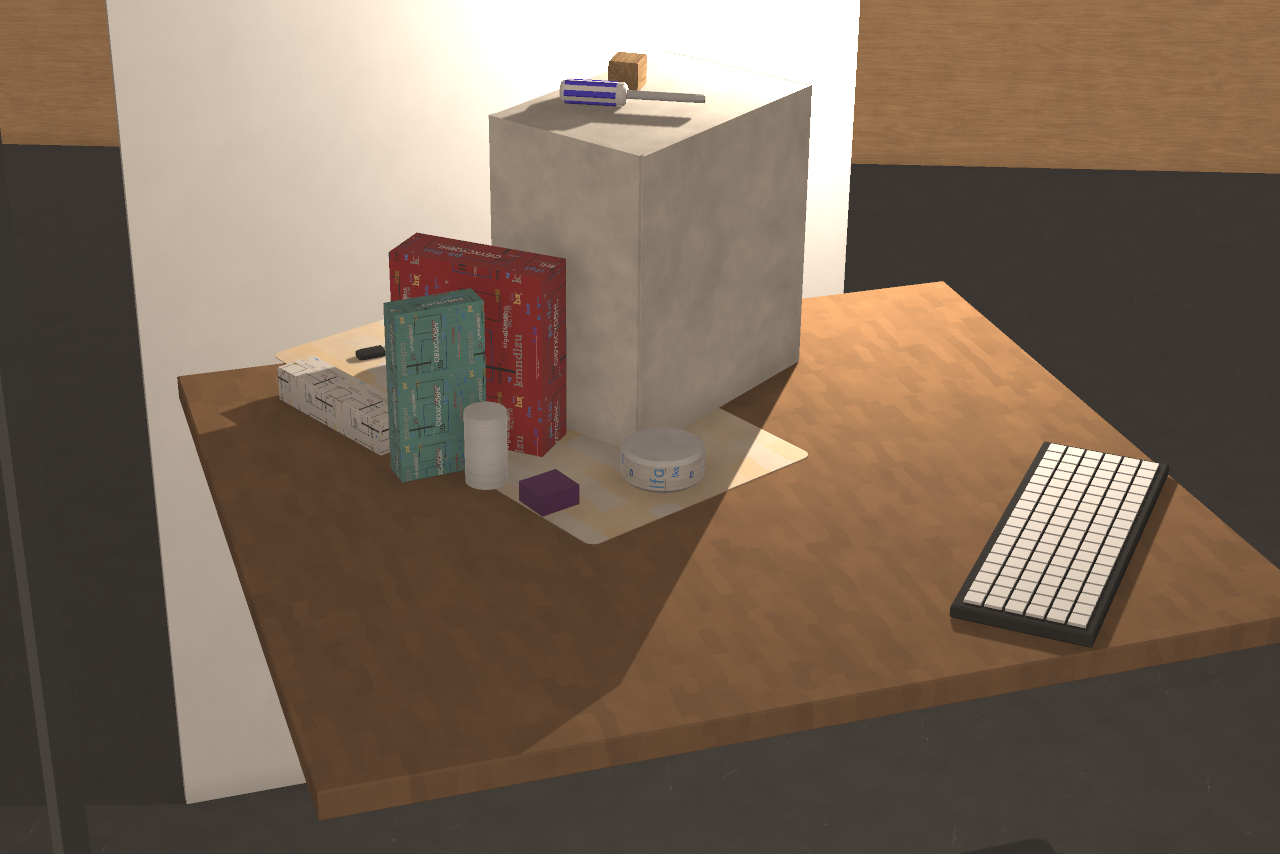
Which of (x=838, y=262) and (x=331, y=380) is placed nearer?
(x=331, y=380)

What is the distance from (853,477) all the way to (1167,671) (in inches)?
52.54

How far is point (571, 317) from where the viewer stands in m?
2.25

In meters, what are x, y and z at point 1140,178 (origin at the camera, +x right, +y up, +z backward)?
(1.220, 0.606, -5.344)

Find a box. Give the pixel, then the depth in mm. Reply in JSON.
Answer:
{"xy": [337, 401], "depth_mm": 2283}

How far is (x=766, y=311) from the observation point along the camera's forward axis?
238.3 cm

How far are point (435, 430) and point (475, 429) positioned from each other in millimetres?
52

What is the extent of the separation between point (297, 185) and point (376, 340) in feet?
1.00

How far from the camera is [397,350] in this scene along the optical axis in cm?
213.4

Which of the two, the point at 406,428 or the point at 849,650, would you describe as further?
the point at 406,428

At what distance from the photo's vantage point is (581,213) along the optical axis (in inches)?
86.31

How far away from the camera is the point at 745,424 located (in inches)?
91.57

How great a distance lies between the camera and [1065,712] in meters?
3.27

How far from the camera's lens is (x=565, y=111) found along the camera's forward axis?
2.24m

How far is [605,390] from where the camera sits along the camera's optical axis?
2259 millimetres

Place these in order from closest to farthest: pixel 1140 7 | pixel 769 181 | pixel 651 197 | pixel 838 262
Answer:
1. pixel 651 197
2. pixel 769 181
3. pixel 838 262
4. pixel 1140 7

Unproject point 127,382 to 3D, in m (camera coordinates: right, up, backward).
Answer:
(-0.994, 0.086, -4.252)

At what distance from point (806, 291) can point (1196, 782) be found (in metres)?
0.90

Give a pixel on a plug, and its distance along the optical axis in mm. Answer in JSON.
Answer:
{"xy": [370, 352], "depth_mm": 2457}
